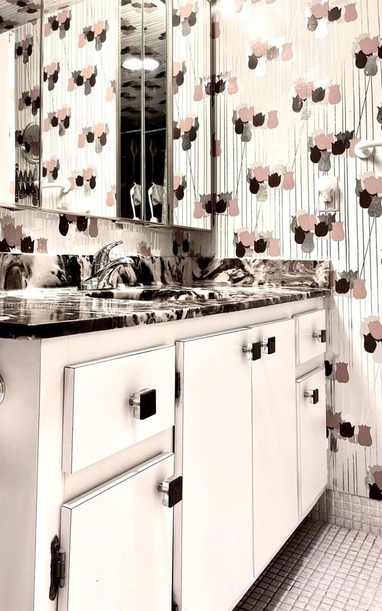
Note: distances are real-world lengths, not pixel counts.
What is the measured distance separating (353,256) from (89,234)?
0.94 meters

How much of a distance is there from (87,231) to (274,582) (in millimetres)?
1222

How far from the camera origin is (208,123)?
6.60 ft

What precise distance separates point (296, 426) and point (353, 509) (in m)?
0.54

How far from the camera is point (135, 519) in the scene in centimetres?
76

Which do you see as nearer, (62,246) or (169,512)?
(169,512)

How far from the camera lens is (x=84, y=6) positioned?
1.47 meters

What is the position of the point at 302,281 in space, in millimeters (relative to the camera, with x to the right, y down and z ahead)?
(419, -91, 1809)

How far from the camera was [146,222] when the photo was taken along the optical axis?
5.75 feet

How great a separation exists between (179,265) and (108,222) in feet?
1.44

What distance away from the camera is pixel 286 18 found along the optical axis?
1.86 m

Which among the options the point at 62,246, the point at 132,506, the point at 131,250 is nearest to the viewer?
the point at 132,506

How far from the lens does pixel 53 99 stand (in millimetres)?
1364

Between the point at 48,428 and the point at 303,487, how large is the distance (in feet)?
3.67

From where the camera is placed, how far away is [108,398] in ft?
2.29

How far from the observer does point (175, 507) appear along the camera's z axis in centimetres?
87

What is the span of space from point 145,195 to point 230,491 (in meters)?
1.10

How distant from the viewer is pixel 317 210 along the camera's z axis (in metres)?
1.80

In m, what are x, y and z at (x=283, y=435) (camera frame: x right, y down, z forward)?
(0.26, 0.37, 1.35)

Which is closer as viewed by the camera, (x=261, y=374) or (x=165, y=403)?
(x=165, y=403)

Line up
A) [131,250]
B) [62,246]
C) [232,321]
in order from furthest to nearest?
[131,250], [62,246], [232,321]

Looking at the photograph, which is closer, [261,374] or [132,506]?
[132,506]

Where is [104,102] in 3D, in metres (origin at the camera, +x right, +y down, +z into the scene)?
(-0.28, -0.66, 1.56)
